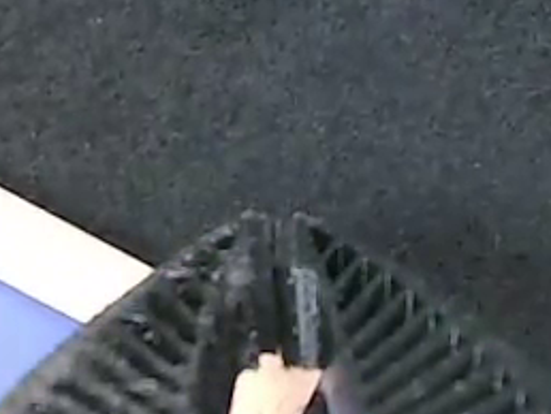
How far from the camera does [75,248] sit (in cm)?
14.3

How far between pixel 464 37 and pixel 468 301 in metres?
0.043

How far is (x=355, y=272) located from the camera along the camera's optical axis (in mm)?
119

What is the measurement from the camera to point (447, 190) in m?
0.157

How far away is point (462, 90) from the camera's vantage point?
0.157 m

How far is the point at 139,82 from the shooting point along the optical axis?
151 millimetres

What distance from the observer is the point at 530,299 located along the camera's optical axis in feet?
0.520

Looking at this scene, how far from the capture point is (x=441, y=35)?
6.16 inches

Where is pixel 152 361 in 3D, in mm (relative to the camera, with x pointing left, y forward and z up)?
(13, 103, -16)

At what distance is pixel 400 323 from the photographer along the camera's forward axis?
4.34 inches

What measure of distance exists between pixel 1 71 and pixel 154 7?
0.081 feet

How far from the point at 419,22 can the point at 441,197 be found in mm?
29

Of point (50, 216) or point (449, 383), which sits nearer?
point (449, 383)

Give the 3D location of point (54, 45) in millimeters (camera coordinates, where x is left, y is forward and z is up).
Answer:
(34, 149, 25)

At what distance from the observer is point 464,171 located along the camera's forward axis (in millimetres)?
157

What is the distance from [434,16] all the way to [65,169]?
0.064m

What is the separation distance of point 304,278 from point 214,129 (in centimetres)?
4.1

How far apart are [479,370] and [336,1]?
0.074 meters

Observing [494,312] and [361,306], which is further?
[494,312]

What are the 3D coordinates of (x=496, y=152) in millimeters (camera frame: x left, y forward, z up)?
(-36, 158, 9)
